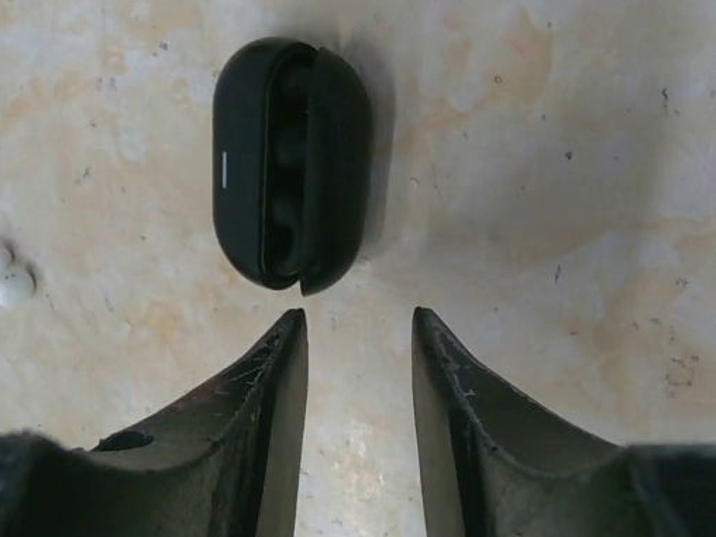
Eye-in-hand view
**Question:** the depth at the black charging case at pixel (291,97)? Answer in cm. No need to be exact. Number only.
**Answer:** 15

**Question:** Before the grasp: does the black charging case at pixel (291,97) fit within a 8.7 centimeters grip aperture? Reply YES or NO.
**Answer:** YES

